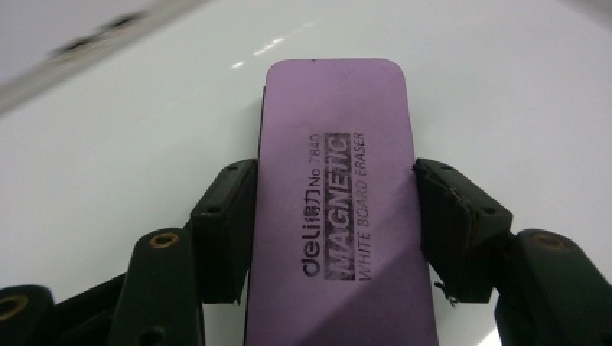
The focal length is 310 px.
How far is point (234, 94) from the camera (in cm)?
14.8
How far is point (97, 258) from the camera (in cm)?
12.2
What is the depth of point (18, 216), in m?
0.130
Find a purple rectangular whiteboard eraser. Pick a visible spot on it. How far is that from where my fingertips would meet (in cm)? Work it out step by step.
Where the fingertips would meet: pixel (332, 194), depth ≈ 11.4 cm
Purple rectangular whiteboard eraser: pixel (341, 286), depth ≈ 7.8 cm
Ahead = object depth − fingertip depth = 7.8 − 11.4 = -3.6 cm
Right of the fingertips ≈ -0.1 cm
Down from the fingertips ≈ 2.1 cm
Straight-line distance = √(ahead² + right² + down²) = √((-3.6)² + (-0.1)² + 2.1²) = 4.2 cm
